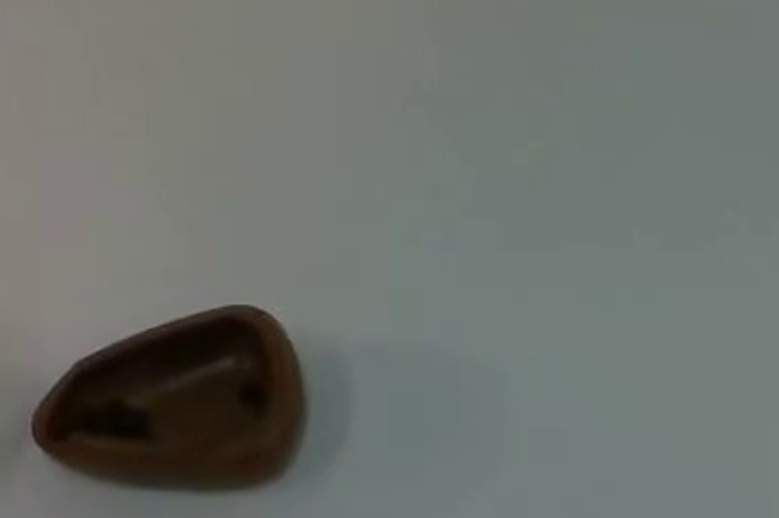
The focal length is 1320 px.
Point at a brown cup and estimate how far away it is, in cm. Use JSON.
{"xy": [175, 401], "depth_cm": 49.1}
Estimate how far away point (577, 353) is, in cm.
51.4
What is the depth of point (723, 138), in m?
0.596
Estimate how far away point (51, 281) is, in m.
0.549
